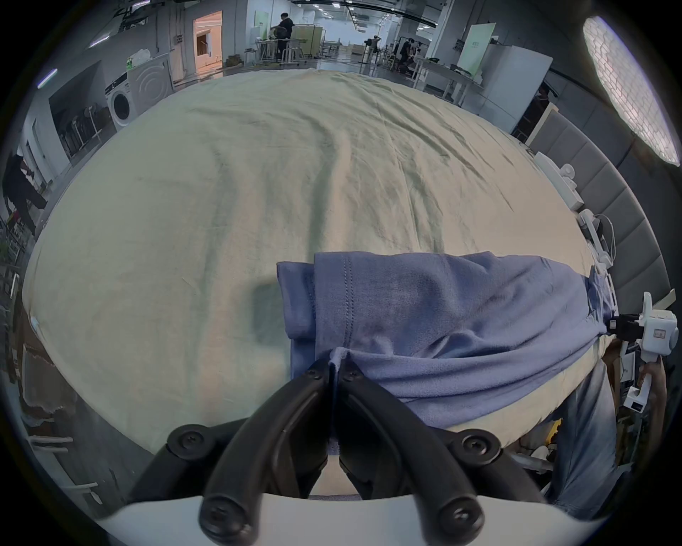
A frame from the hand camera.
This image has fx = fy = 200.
### In the actual world, the point at (464, 221) is how far from the blue shirt @ (442, 316) (m)? Round it.
0.14 m.

### How far do you reckon the point at (405, 378) is from the point at (269, 181) (m)? Round it.
0.20 m.

### In this picture, how far from the camera is the blue shirt @ (442, 316) (m)? Round it.
0.12 m.

### how far is it the point at (440, 316) to the point at (386, 228)
Give it in m. Round it.
0.09 m.

### If I drew a straight line from the point at (396, 173) to the point at (263, 295), how long would it be (m)? Round it.
0.19 m.

### Say which is more distant from the camera: the point at (396, 173) or the point at (386, 228).
The point at (396, 173).

